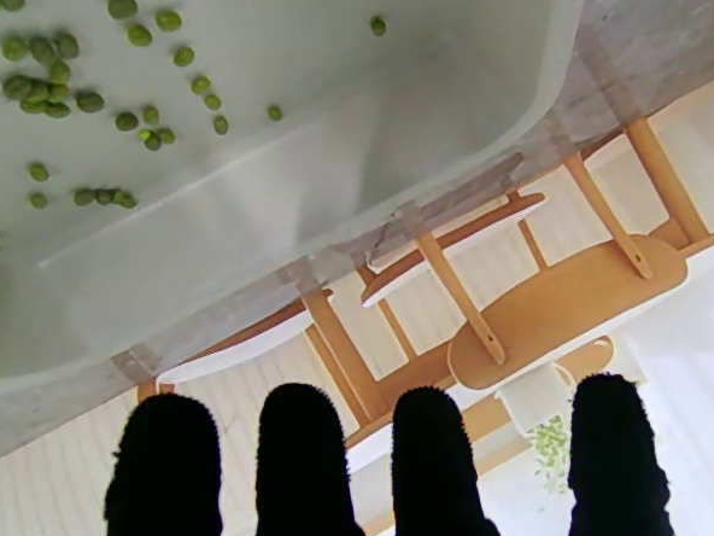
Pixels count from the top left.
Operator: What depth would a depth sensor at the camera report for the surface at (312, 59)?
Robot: approximately 8.9 inches
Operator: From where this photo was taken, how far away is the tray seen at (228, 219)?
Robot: approximately 10.3 inches
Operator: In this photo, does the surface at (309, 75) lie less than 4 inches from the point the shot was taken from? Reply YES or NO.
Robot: NO
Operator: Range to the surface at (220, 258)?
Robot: approximately 10.3 inches
